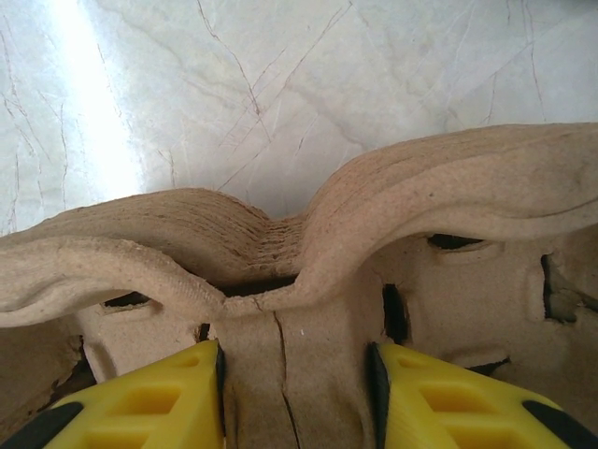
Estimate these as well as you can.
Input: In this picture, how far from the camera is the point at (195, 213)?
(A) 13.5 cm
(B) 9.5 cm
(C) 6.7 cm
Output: (B)
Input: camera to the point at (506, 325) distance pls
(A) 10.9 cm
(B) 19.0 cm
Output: (A)
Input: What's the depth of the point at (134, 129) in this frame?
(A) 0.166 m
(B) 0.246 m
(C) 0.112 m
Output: (A)
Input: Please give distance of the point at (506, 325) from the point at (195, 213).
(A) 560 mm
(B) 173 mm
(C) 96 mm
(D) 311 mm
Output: (C)
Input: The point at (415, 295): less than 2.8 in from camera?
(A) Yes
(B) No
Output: (B)
